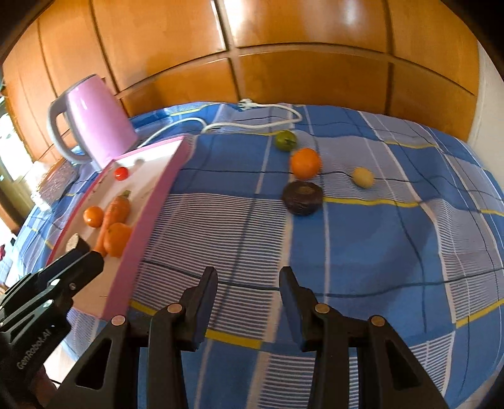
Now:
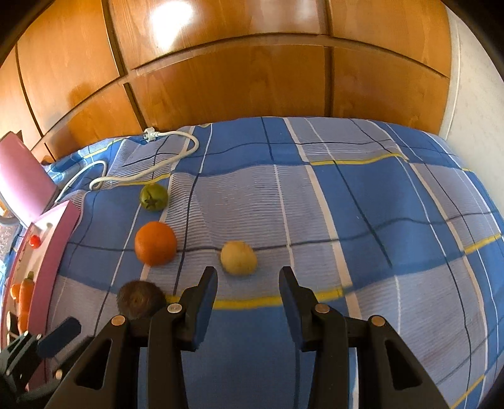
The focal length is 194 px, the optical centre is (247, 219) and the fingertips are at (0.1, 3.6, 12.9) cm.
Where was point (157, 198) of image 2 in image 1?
[293, 140]
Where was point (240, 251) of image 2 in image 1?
[365, 173]
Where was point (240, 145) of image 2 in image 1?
[335, 122]
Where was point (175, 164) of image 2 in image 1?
[293, 125]
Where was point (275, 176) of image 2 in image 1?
[366, 144]
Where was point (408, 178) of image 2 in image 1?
[443, 161]
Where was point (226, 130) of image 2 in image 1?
[319, 111]
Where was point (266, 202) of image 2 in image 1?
[365, 156]
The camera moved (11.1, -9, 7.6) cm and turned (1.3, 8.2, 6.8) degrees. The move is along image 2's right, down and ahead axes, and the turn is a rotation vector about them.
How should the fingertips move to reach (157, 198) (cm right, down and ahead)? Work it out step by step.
Same point in image 1: (293, 140)
Lens distortion: too large to triangulate
Depth ≈ 19.1 cm
Right of the camera ≈ -9.6 cm
Down from the camera ≈ -2.3 cm
From the fingertips = (right, down, depth) - fingertips = (-9.6, -2.3, 19.1) - (0.1, 3.6, 12.9) = (-9.7, -5.9, 6.2) cm
Between the fingers? no
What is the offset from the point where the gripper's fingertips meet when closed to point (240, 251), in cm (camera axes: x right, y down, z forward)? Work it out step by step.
Same point in image 1: (365, 173)
Lens distortion: too large to triangulate
Depth ≈ 13.8 cm
Right of the camera = (x - centre x) * depth / focal length = (240 - 247) * 13.8 / 194 = -0.5 cm
Down from the camera = (y - centre y) * depth / focal length = (251 - 219) * 13.8 / 194 = 2.3 cm
From the fingertips = (right, down, depth) - fingertips = (-0.5, 2.3, 13.8) - (0.1, 3.6, 12.9) = (-0.6, -1.3, 0.9) cm
Between the fingers? maybe
